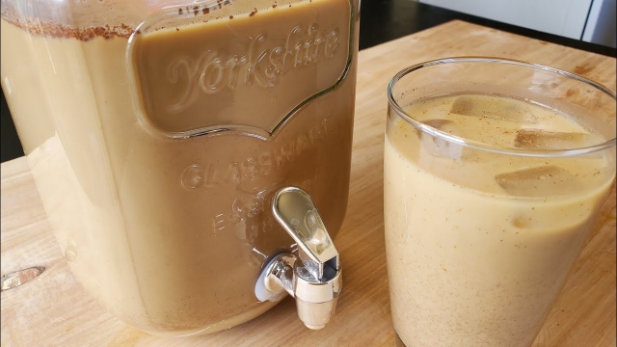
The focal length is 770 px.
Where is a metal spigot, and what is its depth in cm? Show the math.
Location: (304, 266)
Edge pixels: (293, 187), (313, 329)
Apparent span = √((313 − 293)² + (329 − 187)²) = 143 px
Actual span ≈ 6.5 cm
Distance from the camera = focal length × actual span ÷ apparent span = 770 × 6.5 ÷ 143 = 35.0 cm
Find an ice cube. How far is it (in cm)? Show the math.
Location: (538, 181)
Edge pixels: (496, 181), (578, 181)
Apparent span = 578 − 496 = 82 px
Actual span ≈ 3.3 cm
Distance from the camera = focal length × actual span ÷ apparent span = 770 × 3.3 ÷ 82 = 31.0 cm
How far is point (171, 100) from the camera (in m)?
0.298
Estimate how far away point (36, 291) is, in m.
0.419
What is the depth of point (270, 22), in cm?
30.9
